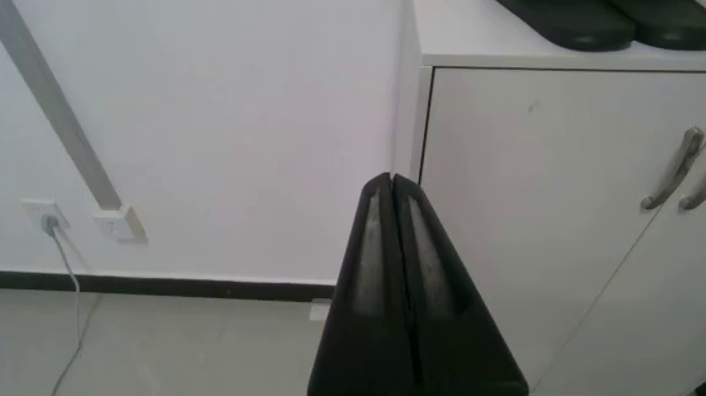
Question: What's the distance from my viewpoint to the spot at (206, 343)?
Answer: It's roughly 100.1 centimeters from the lens.

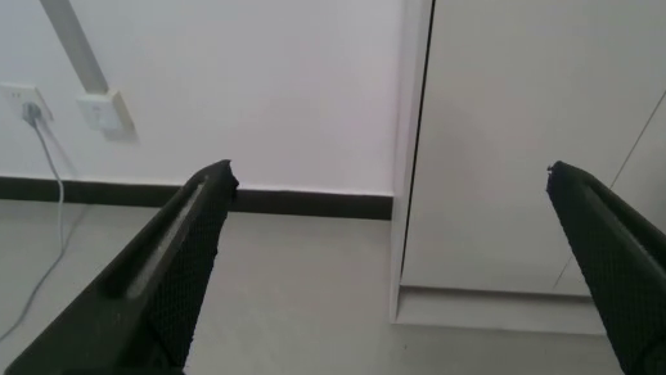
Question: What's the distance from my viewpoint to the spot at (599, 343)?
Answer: It's roughly 76.0 centimeters from the lens.

